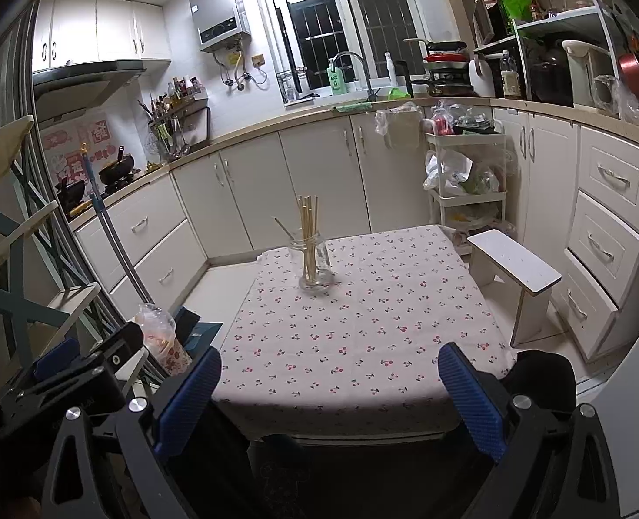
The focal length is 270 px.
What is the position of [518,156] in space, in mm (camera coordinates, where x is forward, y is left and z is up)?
(884, -876, 478)

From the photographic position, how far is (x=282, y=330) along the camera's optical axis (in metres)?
0.509

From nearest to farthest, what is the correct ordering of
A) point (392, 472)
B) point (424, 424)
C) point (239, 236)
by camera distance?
point (424, 424) → point (392, 472) → point (239, 236)

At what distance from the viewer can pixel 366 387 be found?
0.357m

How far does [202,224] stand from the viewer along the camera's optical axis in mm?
1649

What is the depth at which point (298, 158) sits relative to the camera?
4.392 feet

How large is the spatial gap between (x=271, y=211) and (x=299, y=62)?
3.820 feet

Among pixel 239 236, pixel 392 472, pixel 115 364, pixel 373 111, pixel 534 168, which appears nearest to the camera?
pixel 115 364

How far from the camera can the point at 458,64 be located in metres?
1.058

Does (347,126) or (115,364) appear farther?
(347,126)

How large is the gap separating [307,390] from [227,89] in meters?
2.036

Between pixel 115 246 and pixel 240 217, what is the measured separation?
0.855 m

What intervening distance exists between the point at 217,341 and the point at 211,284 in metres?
0.561

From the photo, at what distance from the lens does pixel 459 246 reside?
3.861ft

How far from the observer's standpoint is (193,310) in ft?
4.663

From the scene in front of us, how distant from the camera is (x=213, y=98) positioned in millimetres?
1661

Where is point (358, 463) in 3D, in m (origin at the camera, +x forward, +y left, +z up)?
(0.571, -0.101, -0.555)

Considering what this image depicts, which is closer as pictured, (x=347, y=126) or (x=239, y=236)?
(x=347, y=126)

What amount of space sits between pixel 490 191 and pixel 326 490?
1289 millimetres

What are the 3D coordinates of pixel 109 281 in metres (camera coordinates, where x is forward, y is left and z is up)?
(0.966, 0.988, -0.084)

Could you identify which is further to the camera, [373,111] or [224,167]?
[224,167]

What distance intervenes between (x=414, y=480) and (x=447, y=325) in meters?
0.462

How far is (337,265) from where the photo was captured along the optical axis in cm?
66.3
